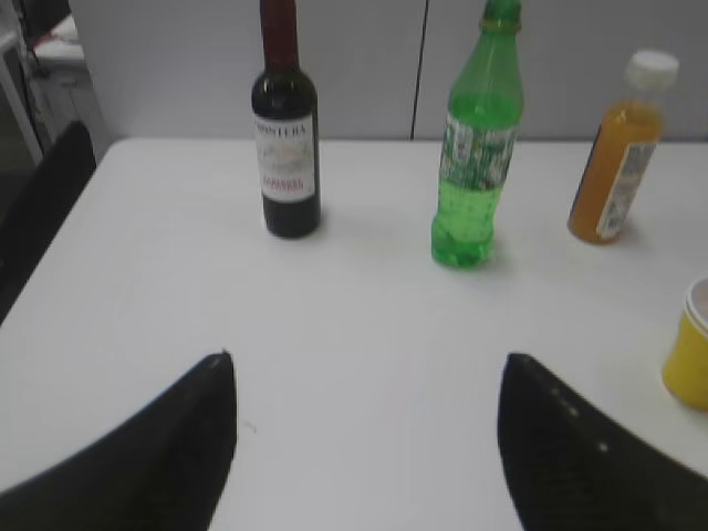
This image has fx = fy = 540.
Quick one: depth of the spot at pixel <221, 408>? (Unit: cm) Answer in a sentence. In this image, the depth of the spot at pixel <221, 408> is roughly 10.8 cm.
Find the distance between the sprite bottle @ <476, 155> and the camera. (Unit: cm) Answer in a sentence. The estimated depth of the sprite bottle @ <476, 155> from the camera is 44.9 cm.
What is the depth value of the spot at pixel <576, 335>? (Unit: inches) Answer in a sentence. From the lens, the spot at pixel <576, 335> is about 18.6 in away.
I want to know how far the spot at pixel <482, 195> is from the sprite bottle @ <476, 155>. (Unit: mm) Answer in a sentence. The vector from the spot at pixel <482, 195> to the sprite bottle @ <476, 155> has a length of 43 mm.
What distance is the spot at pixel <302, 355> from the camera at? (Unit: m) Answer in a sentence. The distance between the lens and the spot at pixel <302, 355> is 0.450 m.
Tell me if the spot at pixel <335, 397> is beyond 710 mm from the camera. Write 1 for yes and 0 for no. 0
